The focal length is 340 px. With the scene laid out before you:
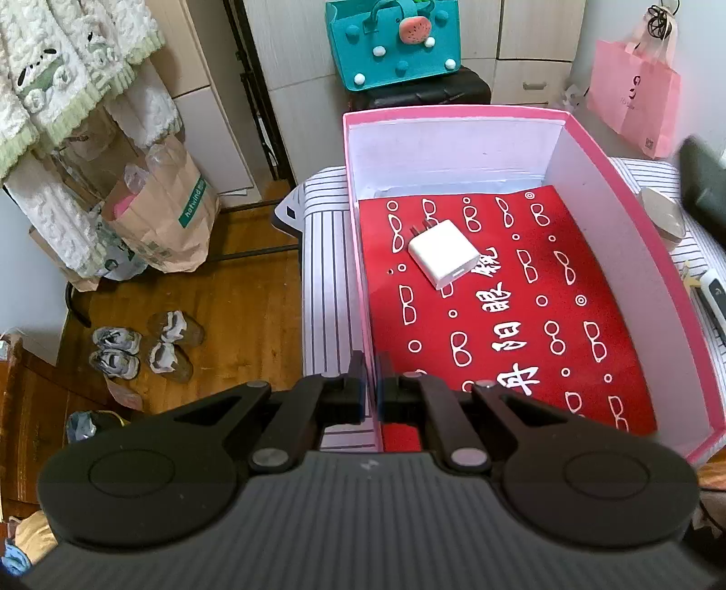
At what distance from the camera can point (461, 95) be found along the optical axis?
73.9 cm

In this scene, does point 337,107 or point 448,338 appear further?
point 337,107

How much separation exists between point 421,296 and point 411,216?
0.079 m

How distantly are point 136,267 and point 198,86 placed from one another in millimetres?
620

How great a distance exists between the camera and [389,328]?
0.250 m

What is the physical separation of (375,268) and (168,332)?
97.7cm

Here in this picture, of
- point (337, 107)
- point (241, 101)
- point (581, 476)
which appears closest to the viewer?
point (581, 476)

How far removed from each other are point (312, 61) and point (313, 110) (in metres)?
0.161

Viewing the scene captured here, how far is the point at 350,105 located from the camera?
0.778 meters

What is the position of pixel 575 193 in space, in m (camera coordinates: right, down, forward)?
(0.195, -0.082, 0.266)

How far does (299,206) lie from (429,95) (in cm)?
53.1

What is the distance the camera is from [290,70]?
779mm

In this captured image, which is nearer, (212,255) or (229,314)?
(229,314)

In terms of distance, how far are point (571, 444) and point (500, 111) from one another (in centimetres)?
27.2

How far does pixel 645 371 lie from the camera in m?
0.189

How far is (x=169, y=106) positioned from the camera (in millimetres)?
810

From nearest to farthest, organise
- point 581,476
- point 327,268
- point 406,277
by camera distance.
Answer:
point 581,476
point 406,277
point 327,268

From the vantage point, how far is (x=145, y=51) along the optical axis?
553 mm

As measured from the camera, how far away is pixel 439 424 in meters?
0.072

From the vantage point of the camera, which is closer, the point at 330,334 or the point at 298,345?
the point at 330,334

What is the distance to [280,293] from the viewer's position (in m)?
1.079

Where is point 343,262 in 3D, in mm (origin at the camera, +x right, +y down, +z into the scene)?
(-21, -17, 304)

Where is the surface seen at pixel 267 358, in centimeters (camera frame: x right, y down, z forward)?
(-29.9, 23.1, 97.1)
